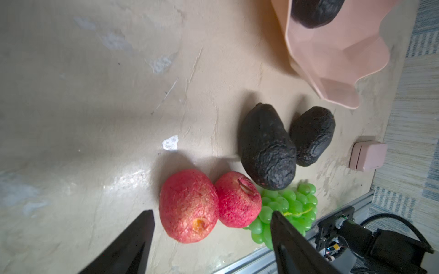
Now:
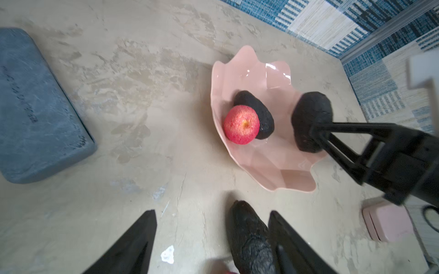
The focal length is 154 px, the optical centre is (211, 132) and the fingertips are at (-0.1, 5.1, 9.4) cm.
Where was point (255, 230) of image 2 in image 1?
[281, 138]
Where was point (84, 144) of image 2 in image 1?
out of view
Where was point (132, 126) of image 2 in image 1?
out of view
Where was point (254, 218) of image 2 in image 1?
[280, 126]
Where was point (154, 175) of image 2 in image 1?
[155, 33]
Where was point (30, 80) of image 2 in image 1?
out of view
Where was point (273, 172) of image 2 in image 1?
[315, 79]
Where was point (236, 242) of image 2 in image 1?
[255, 146]
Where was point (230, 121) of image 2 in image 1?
out of view
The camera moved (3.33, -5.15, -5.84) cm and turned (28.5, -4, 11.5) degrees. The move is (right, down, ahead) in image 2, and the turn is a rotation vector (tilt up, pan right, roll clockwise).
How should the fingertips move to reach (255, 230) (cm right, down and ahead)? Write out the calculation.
Match in image 1: (281, 138)
Lens distortion: small
Corrected for the turn = (281, 138) rotated by (-28.5, 4, -11.5) degrees = (314, 205)
Parallax in x = 314 - 255 = 59 px
Pixels from centre = 314 - 211 = 103 px
Depth = (focal length × move right - pixels from centre × move ahead) / parallax = (154 × 3.33 - 103 × (-5.84)) / 59 = (512.82 - (-601.52)) / 59 = 1114.34 / 59 = 18.9 cm
Right of the camera ≈ 5.5 cm
Down from the camera ≈ 11.3 cm
Offset = (right, down, depth) - fingertips = (5.5, 11.3, 18.9) - (-0.1, 5.1, 9.4) = (5.6, 6.2, 9.5) cm
Would the fingertips close on that exact spot? no
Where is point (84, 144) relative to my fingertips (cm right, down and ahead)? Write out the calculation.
Match in image 1: out of view, so can't triangulate
Depth by eye ≈ 16.3 cm
Right of the camera = (x - centre x) × depth / focal length = (84 - 211) × 16.3 / 154 = -13.4 cm
Down from the camera = (y - centre y) × depth / focal length = (144 - 132) × 16.3 / 154 = 1.3 cm
Offset = (right, down, depth) - fingertips = (-13.4, 1.3, 16.3) - (-0.1, 5.1, 9.4) = (-13.3, -3.8, 6.9) cm
Would the fingertips close on that exact spot? no
